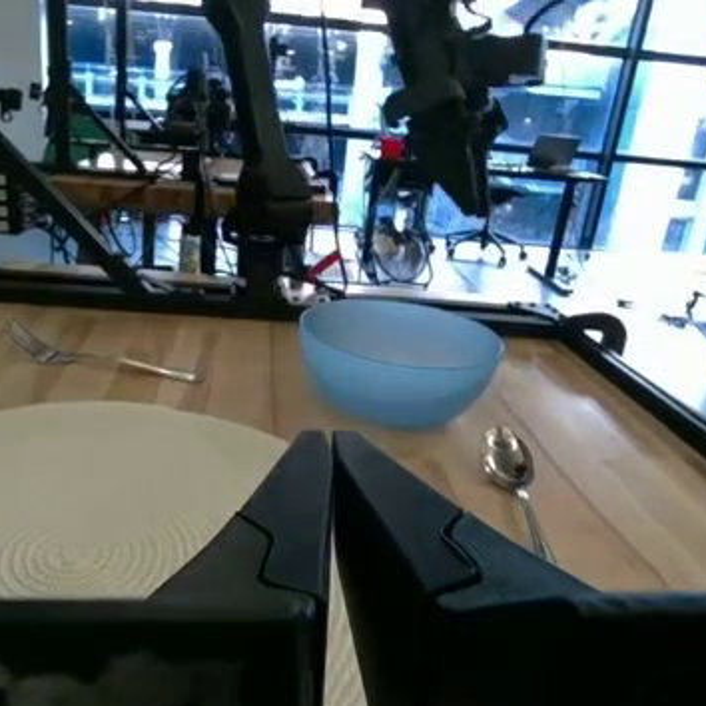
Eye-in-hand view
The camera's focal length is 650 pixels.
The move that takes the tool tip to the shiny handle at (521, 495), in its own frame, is 15.3 centimeters right, 19.0 centimeters down and 28.7 centimeters forward.
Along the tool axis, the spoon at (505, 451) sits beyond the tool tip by 31.9 centimeters.
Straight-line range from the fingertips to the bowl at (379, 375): 38.7 centimeters.
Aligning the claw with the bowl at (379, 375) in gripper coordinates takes 6.3 centimeters right and 13.0 centimeters down.
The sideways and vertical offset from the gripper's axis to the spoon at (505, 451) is 15.1 centimeters right and 17.4 centimeters down.
